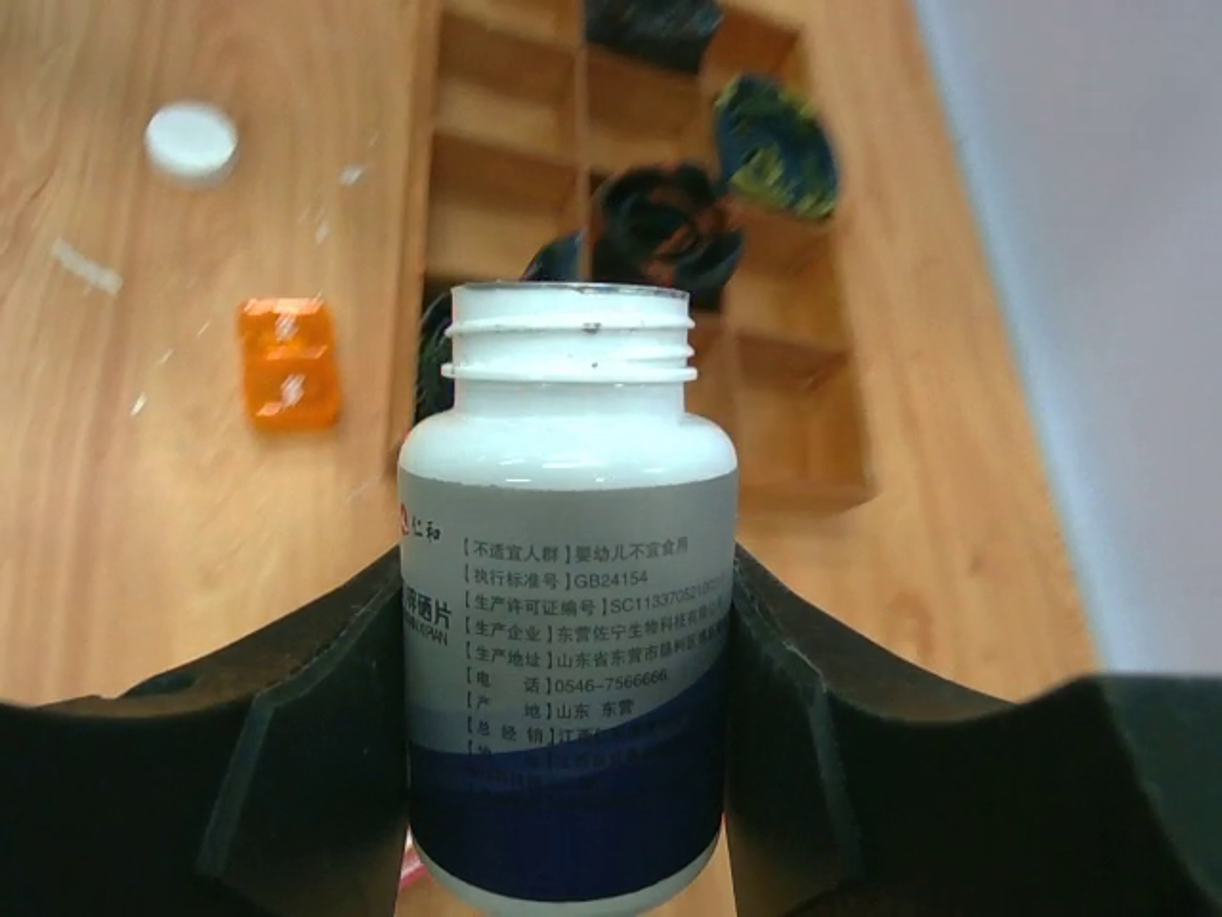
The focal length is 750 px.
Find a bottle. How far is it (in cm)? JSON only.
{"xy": [566, 501], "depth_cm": 8.8}
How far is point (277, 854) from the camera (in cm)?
7.2
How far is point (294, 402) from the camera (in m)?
0.329
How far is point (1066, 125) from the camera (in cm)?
56.1
